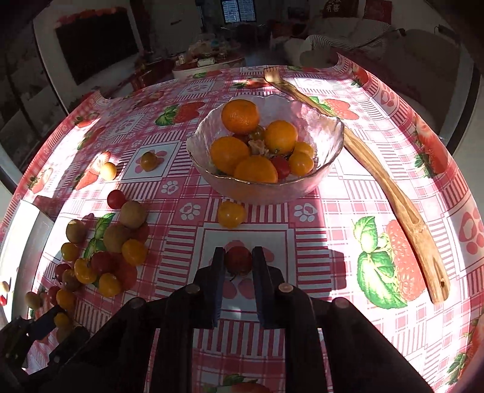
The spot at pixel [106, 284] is 1.5 cm above the work surface.
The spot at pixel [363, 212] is 0.0 cm above the work surface.
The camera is 12.6 cm above the work surface.
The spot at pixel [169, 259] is 0.0 cm above the work surface.
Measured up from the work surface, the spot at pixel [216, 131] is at 3.0 cm.
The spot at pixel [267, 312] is 4.4 cm above the work surface.
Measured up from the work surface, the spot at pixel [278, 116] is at 2.8 cm.
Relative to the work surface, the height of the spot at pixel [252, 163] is 3.4 cm.
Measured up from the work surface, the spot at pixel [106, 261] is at 1.5 cm.
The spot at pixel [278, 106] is 3.8 cm above the work surface.
